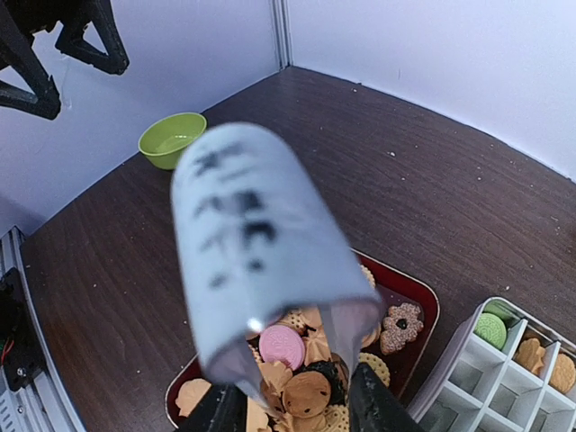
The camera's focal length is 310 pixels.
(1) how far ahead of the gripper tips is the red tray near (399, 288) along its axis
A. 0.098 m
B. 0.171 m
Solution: B
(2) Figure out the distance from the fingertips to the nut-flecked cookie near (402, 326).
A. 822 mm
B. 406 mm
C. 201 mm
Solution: C
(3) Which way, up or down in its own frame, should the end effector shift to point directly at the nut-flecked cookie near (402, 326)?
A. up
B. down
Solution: B
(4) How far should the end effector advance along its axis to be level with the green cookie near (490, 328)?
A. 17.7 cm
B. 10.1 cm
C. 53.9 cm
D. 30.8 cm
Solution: B
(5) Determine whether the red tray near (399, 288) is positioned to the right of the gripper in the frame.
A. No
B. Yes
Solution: B
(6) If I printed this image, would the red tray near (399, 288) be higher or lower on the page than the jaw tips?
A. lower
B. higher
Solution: B
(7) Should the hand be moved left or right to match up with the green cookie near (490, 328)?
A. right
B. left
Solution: A
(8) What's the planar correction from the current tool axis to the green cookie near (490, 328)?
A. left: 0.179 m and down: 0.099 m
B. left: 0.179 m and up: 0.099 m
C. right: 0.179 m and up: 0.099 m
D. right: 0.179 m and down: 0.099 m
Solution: D
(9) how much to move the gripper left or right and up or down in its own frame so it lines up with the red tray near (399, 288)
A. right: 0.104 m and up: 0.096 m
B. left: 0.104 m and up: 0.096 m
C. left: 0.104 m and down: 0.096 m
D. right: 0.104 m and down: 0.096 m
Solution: D
